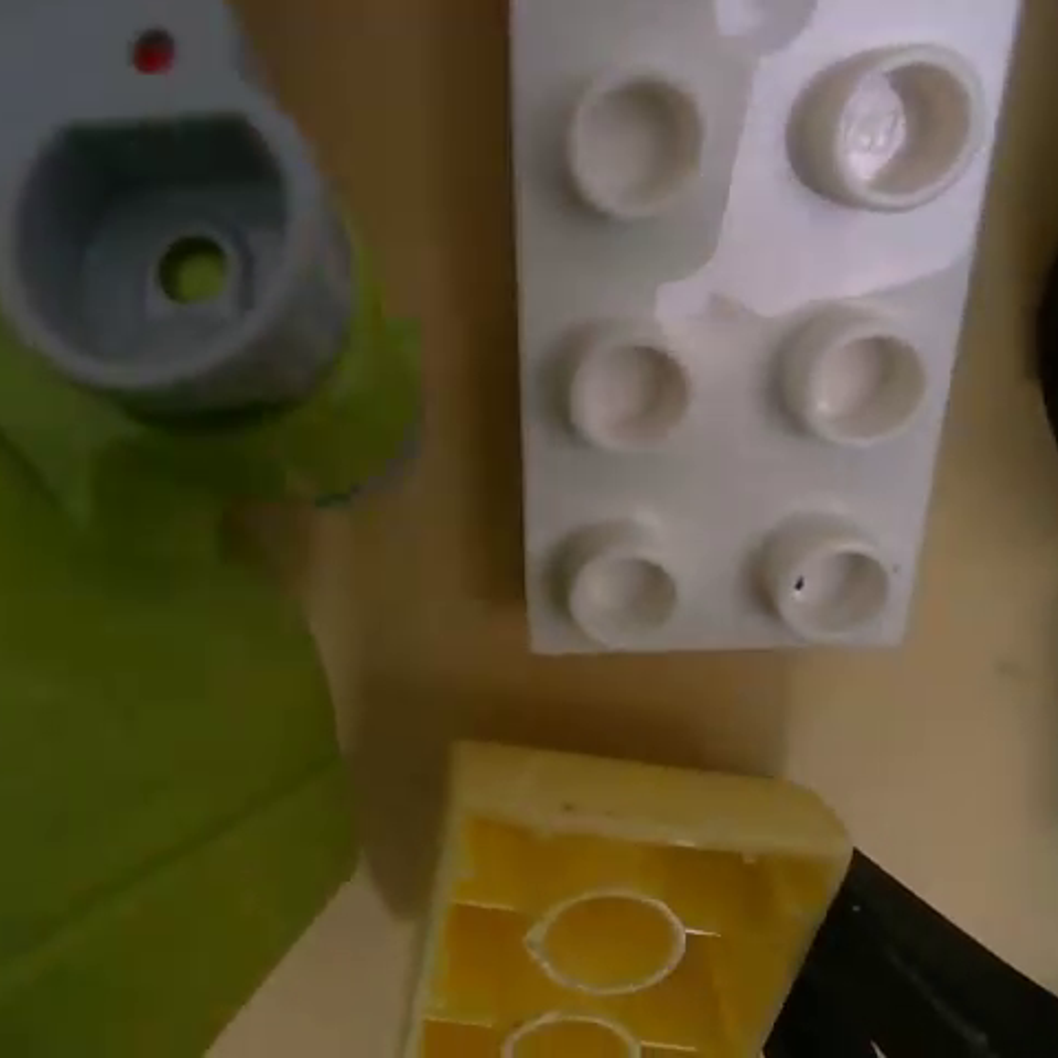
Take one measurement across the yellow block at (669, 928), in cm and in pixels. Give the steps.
Physical size ~ 3.4 cm
Edges: (434, 899), (808, 946)
Size in the image = sqrt((808 - 434)**2 + (946 - 899)**2) = 377 px
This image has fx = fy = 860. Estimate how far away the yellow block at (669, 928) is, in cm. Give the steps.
Distance from the camera = focal length * physical size / size in the image = 860 * 3.4 / 377 = 7.8 cm
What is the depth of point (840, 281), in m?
0.060
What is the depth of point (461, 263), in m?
0.072
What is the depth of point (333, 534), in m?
0.083
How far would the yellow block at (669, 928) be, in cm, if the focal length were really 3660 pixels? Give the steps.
Distance from the camera = focal length * physical size / size in the image = 3660 * 3.4 / 377 = 33.0 cm
